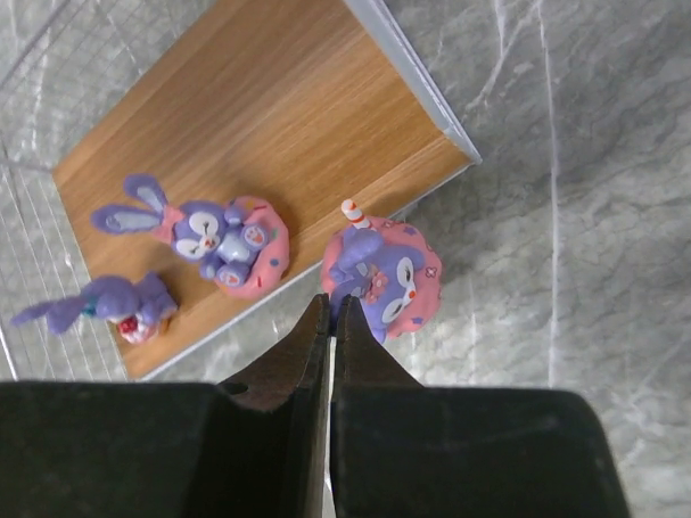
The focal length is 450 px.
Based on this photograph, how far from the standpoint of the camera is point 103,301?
27.2 centimetres

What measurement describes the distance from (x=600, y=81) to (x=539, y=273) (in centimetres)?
10.0

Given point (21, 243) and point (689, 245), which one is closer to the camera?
point (689, 245)

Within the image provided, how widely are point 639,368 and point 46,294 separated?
45.0cm

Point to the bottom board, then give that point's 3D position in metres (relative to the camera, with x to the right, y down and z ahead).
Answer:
(276, 107), at (-0.043, -0.095, 0.279)

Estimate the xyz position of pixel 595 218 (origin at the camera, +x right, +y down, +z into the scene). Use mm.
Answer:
(124, -20, 217)

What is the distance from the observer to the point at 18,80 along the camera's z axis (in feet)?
1.351

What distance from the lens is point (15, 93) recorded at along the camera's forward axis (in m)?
0.414

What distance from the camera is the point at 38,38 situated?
0.398m

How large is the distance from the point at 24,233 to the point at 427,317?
396mm

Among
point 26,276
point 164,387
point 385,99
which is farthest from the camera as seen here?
point 26,276

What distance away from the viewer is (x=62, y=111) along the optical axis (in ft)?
1.267

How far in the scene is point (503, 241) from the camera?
23.6 centimetres

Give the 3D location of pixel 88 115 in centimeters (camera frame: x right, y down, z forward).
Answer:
(-21.5, -12.0, 37.2)

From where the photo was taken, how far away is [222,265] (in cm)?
26.4

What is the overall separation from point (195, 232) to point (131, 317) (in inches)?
3.55

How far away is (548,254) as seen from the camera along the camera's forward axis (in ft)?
0.743

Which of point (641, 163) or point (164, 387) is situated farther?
point (641, 163)
